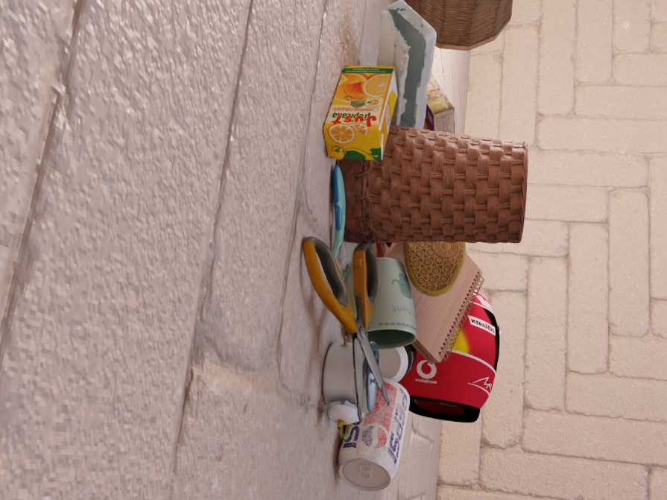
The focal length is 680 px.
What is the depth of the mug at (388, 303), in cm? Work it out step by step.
Edges: (384, 256), (391, 349)
True size across the line of sight: about 11.8 cm
Apparent size = sqrt((391 - 384)^2 + (349 - 256)^2) = 93 px
Depth = focal length * true size / apparent size = 680 * 11.8 / 93 = 86.3 cm
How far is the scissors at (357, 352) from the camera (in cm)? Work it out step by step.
Edges: (322, 240), (348, 422)
True size across the line of sight: about 19.7 cm
Apparent size = sqrt((348 - 322)^2 + (422 - 240)^2) = 184 px
Depth = focal length * true size / apparent size = 680 * 19.7 / 184 = 72.8 cm
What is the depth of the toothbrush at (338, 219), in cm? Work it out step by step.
Edges: (338, 165), (337, 263)
True size across the line of sight: about 10.9 cm
Apparent size = sqrt((338 - 337)^2 + (263 - 165)^2) = 98 px
Depth = focal length * true size / apparent size = 680 * 10.9 / 98 = 75.6 cm
